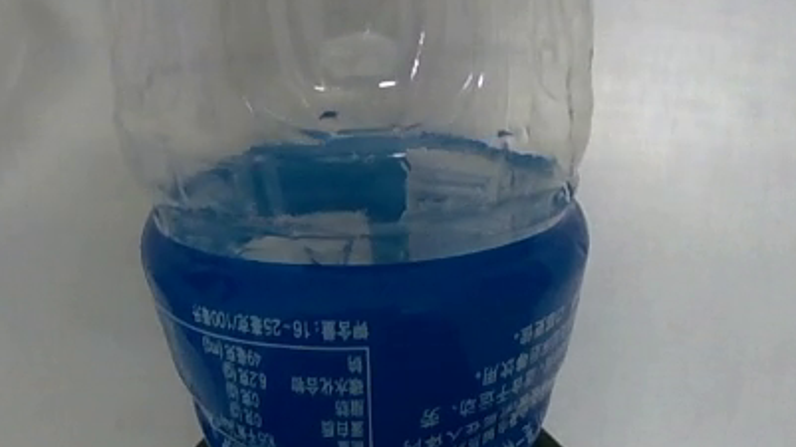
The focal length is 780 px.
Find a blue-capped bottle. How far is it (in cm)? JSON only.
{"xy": [352, 0], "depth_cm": 15.7}
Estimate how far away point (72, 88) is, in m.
0.168
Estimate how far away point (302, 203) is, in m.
0.095
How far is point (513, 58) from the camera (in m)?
0.160
